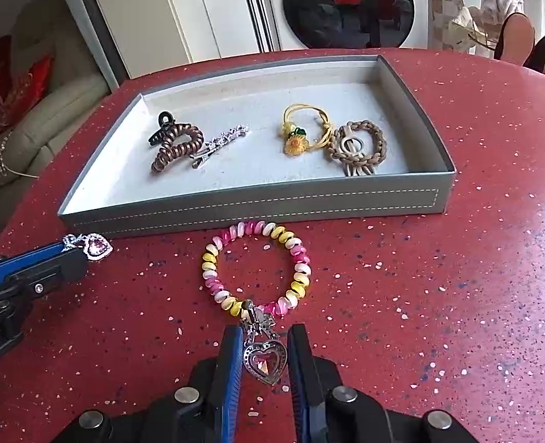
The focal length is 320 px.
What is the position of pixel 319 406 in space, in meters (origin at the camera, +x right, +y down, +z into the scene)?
(0.012, 0.044, 0.067)

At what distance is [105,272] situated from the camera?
21.0 centimetres

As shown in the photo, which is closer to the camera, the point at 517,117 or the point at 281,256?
the point at 281,256

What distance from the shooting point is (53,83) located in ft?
3.622

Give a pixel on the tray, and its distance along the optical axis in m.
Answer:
[261, 208], 0.197 m

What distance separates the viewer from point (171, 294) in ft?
0.616

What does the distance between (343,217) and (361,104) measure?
0.495 ft

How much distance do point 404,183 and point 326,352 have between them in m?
0.106

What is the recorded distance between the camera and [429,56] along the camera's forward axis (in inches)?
14.75

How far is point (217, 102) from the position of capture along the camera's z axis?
34.8 cm

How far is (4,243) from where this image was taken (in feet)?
0.913

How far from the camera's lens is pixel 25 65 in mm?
1137

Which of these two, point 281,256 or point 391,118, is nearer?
point 281,256

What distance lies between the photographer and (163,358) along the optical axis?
160 millimetres

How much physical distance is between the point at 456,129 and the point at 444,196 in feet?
0.403

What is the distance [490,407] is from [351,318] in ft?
0.305

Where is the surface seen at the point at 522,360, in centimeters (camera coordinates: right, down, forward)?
(13.8, 7.0, 11.9)
